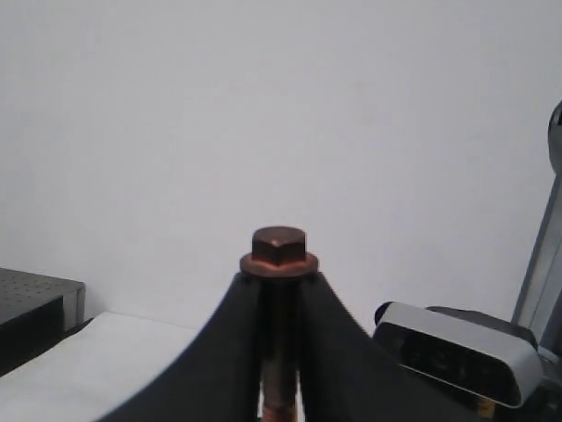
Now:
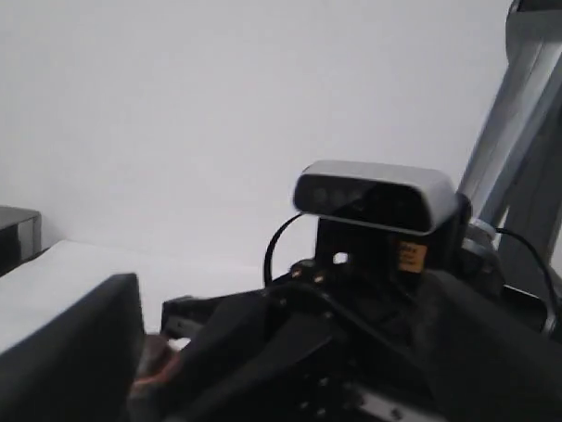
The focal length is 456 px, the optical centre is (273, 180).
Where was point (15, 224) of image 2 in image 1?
[60, 297]
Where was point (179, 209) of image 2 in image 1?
[218, 283]
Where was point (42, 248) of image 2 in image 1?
[84, 318]
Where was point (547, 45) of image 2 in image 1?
out of view
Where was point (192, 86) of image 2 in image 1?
[235, 165]
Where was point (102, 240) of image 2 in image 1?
[142, 312]
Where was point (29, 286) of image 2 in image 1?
[72, 363]
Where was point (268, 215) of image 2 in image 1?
hidden
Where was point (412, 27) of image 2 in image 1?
[450, 113]
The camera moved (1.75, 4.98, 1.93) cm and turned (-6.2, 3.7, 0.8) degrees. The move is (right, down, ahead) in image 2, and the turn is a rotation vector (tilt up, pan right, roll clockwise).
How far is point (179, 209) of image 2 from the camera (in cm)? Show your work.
In image 1: (218, 283)
Lens distortion: small
Corrected for the turn = (218, 283) rotated by (6.2, -3.7, -0.8) degrees = (190, 234)
Disparity in y = 234 - 209 = 25 px
Pixels from centre = 234 - 180 = 54 px
Depth = (focal length * move down - pixels from centre * move ahead) / disparity = (456 * 4.98 - 54 * 1.93) / 25 = (2270.88 - 104.22) / 25 = 2166.66 / 25 = 86.7 cm
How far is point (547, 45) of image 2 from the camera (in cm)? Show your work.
In image 1: out of view, so can't triangulate
Depth by eye: about 38.9 cm
